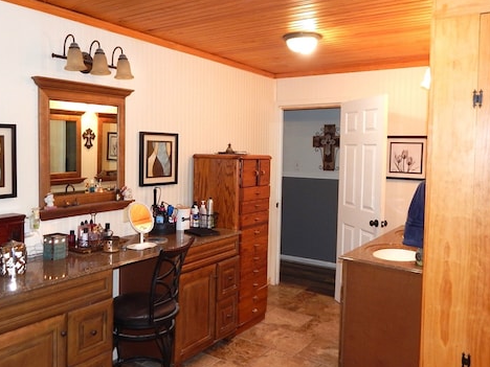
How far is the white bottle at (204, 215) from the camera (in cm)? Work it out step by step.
Edge pixels: (205, 200), (203, 228)
Real span ≈ 23.5 cm
Apparent span = sqrt((205 - 203)^2 + (228 - 200)^2) = 28 px
Focal length ≈ 450 px
Distance from the camera = focal length * real span / apparent span = 450 * 23.5 / 28 = 377.7 cm
